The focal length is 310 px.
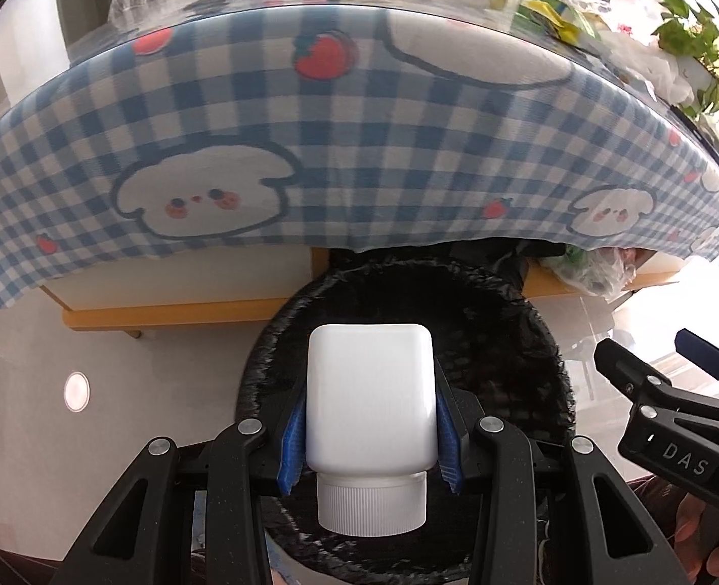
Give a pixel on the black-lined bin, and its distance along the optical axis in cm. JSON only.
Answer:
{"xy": [549, 366], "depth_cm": 23.9}

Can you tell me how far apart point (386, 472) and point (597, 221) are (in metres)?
0.282

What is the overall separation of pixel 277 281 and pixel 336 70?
0.775ft

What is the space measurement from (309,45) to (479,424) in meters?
0.147

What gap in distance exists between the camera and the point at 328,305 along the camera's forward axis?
0.269m

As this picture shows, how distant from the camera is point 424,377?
89mm

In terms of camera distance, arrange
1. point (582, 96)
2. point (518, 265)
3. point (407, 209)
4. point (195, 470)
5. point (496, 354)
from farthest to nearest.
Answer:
1. point (518, 265)
2. point (496, 354)
3. point (407, 209)
4. point (582, 96)
5. point (195, 470)

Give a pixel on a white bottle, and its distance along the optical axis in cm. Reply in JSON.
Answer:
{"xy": [368, 400], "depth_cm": 8.5}

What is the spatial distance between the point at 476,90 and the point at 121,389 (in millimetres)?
634

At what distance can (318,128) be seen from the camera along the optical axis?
0.135 metres

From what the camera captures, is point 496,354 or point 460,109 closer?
point 460,109

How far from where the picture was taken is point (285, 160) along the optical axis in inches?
5.90

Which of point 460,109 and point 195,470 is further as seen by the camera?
point 460,109

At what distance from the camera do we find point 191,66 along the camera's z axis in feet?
0.300

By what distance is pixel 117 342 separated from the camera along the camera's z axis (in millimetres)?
457

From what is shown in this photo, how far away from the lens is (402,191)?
17.9 cm

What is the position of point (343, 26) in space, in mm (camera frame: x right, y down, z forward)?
(-7, -106, 90)

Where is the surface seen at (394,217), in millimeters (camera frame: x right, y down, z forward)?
(23, -49, 199)

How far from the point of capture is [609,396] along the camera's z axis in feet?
1.593
